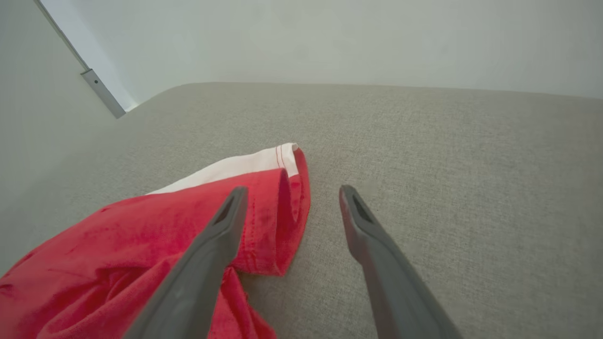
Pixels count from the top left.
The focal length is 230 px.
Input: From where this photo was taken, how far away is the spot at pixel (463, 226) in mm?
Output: 148 millimetres or so.
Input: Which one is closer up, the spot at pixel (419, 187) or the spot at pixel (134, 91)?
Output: The spot at pixel (419, 187) is nearer the lens.
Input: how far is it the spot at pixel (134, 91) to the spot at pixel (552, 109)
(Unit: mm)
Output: I get 1164 millimetres.
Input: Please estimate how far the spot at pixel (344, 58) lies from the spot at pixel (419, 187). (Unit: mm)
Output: My estimate is 399 millimetres.
